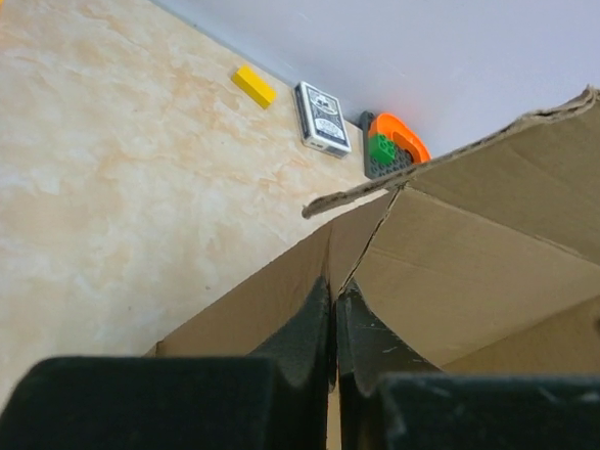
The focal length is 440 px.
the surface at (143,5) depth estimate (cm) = 46.5
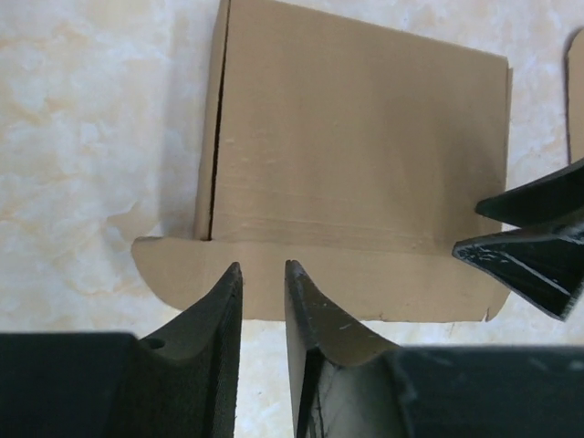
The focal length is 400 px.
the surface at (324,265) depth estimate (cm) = 30.2
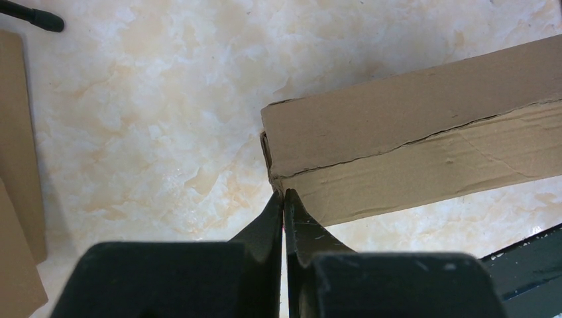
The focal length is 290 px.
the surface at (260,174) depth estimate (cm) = 34.5
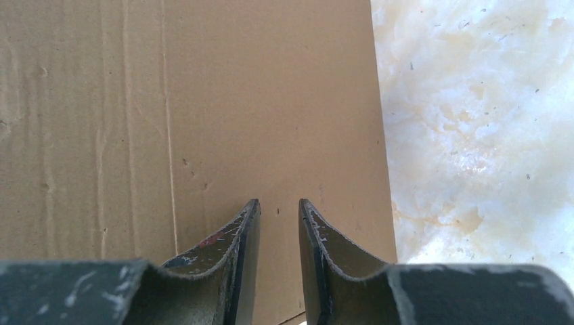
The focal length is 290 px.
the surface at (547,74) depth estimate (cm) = 17.8
